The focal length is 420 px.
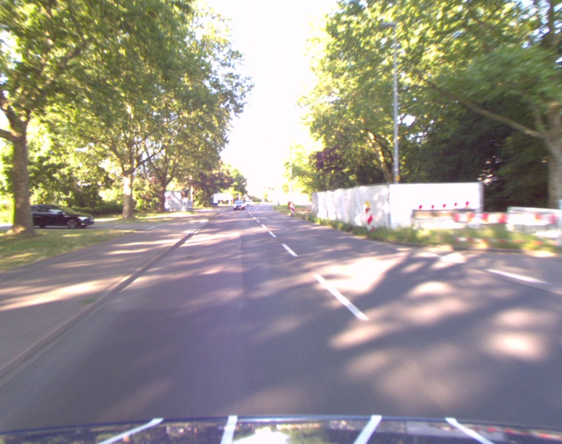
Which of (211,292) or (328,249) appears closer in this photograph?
(211,292)

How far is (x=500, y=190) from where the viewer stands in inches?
1085

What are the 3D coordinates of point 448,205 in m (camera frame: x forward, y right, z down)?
(16.88, 6.20, -0.66)

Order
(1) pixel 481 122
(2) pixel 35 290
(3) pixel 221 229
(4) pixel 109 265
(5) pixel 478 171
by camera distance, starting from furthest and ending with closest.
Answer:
1. (1) pixel 481 122
2. (5) pixel 478 171
3. (3) pixel 221 229
4. (4) pixel 109 265
5. (2) pixel 35 290

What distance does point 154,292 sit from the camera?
794 cm

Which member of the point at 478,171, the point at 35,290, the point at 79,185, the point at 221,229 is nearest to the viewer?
the point at 35,290

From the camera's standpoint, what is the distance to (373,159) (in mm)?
49238

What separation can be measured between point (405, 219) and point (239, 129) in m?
27.3

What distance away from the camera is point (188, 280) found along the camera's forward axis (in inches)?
360

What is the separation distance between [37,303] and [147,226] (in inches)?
808

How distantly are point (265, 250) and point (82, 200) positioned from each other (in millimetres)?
43770

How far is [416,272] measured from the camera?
961cm

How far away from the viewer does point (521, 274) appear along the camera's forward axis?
9363 millimetres

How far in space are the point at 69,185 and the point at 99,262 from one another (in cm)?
3452

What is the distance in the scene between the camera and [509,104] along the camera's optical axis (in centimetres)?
2696

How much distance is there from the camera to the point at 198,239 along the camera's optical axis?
18.9m

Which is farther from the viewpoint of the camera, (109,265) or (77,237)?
(77,237)

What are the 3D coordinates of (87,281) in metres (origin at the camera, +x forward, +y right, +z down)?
(8.72, -4.18, 1.27)

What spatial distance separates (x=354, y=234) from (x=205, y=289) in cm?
1228

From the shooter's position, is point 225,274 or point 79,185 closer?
point 225,274

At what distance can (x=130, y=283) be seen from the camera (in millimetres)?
8802

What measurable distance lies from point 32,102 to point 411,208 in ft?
52.4

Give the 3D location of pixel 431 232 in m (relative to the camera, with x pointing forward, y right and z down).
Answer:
(14.44, 4.76, 0.32)
